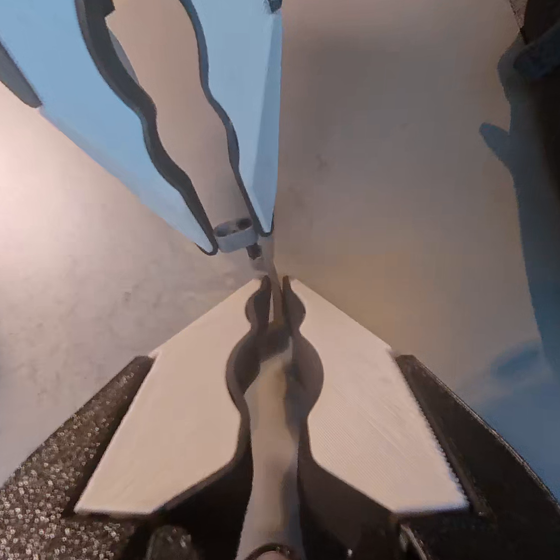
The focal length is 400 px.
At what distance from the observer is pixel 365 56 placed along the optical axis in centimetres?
20.9

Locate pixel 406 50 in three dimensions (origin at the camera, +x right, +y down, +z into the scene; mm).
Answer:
(61, -110, 208)

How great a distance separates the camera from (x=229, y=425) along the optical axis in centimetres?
7.6

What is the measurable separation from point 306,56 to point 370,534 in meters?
0.213

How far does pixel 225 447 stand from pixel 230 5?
106mm

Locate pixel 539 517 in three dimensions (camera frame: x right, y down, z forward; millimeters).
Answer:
(41, 38, 59)

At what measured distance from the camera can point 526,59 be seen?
158mm

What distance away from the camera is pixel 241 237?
0.480ft

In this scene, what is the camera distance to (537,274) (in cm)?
16.2

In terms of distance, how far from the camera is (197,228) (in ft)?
0.461

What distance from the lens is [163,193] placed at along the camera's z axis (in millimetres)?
129

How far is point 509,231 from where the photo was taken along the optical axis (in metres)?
0.169

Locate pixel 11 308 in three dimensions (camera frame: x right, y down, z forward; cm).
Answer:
(-11.7, 1.4, 17.5)

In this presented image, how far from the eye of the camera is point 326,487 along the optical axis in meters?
0.067
